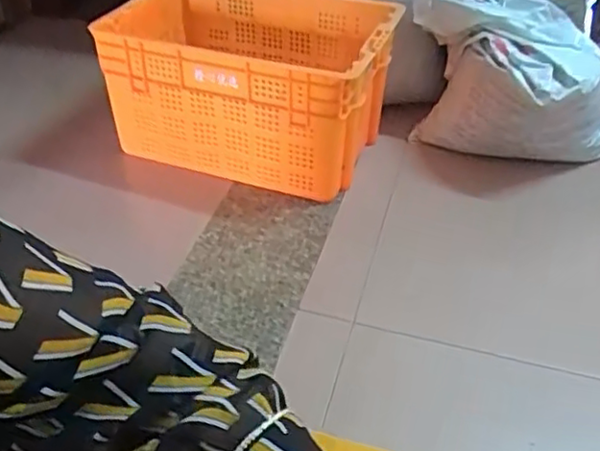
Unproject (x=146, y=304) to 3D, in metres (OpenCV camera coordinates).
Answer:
(-0.076, 0.039, 0.316)

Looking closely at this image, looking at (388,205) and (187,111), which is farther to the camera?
(388,205)

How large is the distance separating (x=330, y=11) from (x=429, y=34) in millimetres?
243

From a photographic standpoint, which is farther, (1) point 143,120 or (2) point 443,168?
(2) point 443,168

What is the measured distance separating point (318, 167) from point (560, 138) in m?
0.577

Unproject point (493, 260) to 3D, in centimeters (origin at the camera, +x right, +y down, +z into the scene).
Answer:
(44.0, 7.8, 146.2)

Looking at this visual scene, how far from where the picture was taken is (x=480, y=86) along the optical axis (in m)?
1.466

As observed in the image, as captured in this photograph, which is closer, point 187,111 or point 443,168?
point 187,111

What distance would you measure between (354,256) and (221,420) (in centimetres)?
130.5

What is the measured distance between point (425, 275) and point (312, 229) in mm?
319

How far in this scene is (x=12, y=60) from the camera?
2022mm

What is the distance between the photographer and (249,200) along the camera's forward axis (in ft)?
4.705

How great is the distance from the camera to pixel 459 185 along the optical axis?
4.982ft

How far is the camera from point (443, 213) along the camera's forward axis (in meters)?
1.517

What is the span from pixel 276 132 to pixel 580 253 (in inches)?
27.89

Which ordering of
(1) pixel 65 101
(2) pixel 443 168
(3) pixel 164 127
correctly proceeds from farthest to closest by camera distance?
1. (1) pixel 65 101
2. (2) pixel 443 168
3. (3) pixel 164 127

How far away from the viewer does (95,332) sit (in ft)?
0.939

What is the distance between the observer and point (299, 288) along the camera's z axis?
49.04 inches

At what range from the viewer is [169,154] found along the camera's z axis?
1.487 metres

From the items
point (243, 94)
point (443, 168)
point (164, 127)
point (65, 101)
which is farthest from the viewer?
point (65, 101)

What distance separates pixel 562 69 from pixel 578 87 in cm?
7.2

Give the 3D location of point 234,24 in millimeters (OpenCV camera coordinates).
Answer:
(-167, -513, 1623)

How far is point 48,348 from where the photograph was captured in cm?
27.0
